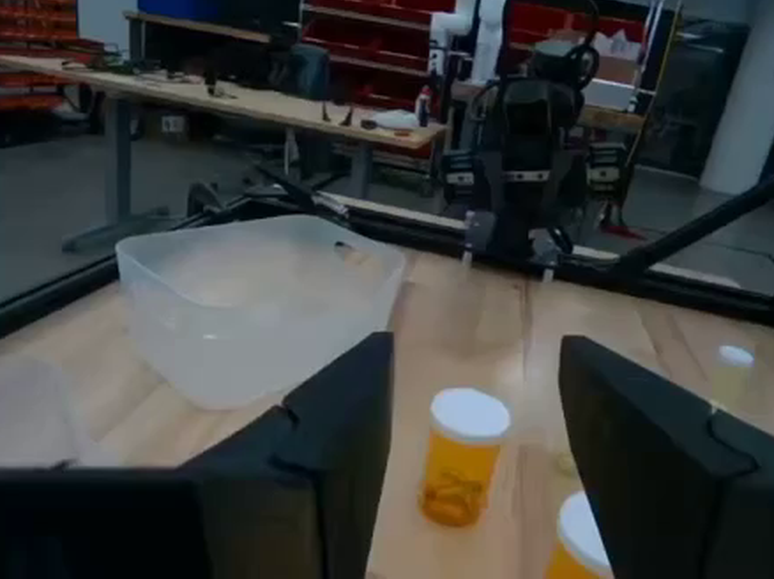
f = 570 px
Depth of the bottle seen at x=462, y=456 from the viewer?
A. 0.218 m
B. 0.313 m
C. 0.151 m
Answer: B
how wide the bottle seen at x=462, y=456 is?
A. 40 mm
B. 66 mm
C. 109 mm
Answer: A
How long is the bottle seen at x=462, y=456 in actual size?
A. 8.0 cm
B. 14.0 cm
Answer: A
